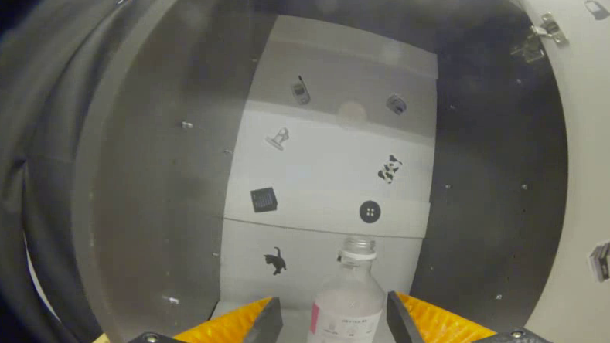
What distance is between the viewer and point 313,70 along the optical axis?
1.405 feet

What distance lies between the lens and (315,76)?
42.8 cm

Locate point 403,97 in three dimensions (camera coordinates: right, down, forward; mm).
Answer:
(192, -169, 443)

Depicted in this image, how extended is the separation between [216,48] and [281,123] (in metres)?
0.229

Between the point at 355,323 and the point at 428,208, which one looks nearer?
the point at 355,323

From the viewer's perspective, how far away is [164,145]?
15.0cm

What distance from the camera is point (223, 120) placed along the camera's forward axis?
292mm

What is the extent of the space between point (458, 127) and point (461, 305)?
0.342 metres

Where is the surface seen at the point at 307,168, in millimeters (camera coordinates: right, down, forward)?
(4, -7, 408)

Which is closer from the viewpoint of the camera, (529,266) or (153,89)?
(153,89)

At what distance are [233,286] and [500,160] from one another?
1.582ft

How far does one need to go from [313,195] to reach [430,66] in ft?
1.351

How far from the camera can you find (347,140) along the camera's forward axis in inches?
16.58

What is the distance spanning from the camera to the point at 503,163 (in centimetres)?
25.4

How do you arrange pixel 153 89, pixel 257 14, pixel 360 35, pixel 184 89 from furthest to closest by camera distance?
pixel 360 35 → pixel 257 14 → pixel 184 89 → pixel 153 89

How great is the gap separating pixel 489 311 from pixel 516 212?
0.517ft

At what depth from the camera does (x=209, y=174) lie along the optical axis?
10.82 inches

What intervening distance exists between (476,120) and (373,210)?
0.253 meters

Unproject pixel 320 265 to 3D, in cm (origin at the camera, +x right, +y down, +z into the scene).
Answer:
(2.3, 18.2, 39.3)

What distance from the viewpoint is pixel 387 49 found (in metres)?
0.447

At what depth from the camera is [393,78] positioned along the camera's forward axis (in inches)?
17.49

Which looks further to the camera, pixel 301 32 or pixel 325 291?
pixel 301 32

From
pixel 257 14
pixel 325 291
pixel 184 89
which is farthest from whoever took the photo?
pixel 257 14
